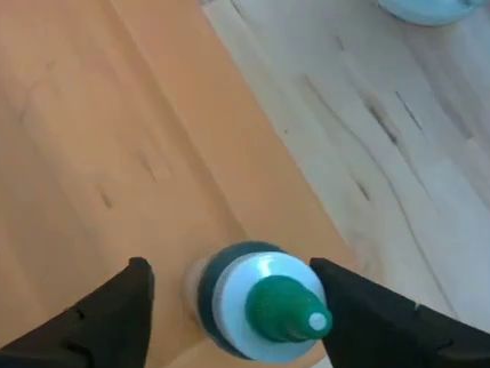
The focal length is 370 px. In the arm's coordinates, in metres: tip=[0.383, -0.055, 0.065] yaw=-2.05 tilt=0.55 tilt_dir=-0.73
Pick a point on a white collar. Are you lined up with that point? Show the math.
White collar: pixel (232, 306)
Spot straight below the gripper: (232, 271)
Error right in the image ≈ -0.005 m
Error up in the image ≈ -0.008 m
Image right, in the arm's axes = (cos(yaw), sin(yaw)) = (cos(-2.05), sin(-2.05)) = (-0.461, -0.887)
Image up, in the arm's axes = (-sin(yaw), cos(yaw)) = (0.887, -0.461)
Move = error right × image right + error up × image up = -0.005 × (-0.461, -0.887) + (-0.008) × (0.887, -0.461) = (-0.005, 0.008) m
New position = tip + move = (0.383, -0.055) + (-0.005, 0.008) = (0.378, -0.047) m
Distance to move = √((-0.005)² + 0.008²) = 0.009 m
Lined up (within 0.02 m)? 0.009 < 0.02, so yes
